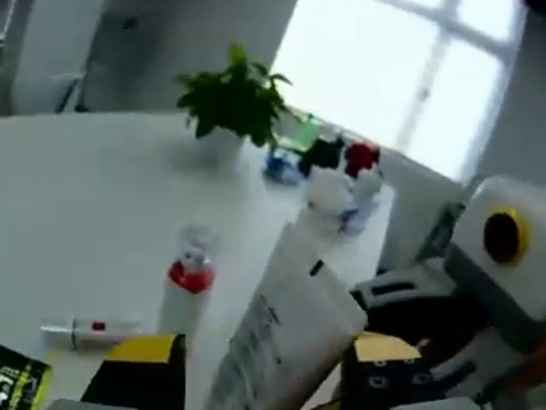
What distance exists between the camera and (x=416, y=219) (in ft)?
6.89

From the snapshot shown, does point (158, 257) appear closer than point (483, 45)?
Yes

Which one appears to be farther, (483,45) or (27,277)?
(483,45)

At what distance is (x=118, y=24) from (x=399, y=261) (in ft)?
11.46

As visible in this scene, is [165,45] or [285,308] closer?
[285,308]

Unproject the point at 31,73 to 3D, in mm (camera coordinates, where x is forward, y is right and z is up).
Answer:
(1803, -1981, 1097)

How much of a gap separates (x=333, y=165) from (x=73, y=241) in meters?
1.03

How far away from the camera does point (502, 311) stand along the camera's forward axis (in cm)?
11.2

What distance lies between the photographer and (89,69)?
2816 millimetres

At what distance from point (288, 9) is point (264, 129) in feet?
5.68

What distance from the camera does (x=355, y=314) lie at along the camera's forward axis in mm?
87

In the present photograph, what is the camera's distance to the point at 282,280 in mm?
110

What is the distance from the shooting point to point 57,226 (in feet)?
1.41

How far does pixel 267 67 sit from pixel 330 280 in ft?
8.03

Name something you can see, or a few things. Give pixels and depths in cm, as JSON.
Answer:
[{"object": "upright bottle", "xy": [186, 292], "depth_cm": 27.3}, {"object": "white tube", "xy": [275, 347], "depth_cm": 10.0}, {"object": "table", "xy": [19, 209], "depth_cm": 41.8}]

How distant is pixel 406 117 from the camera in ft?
6.69

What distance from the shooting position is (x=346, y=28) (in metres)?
2.01

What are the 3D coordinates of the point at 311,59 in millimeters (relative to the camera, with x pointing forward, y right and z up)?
(2165, 307, 1109)
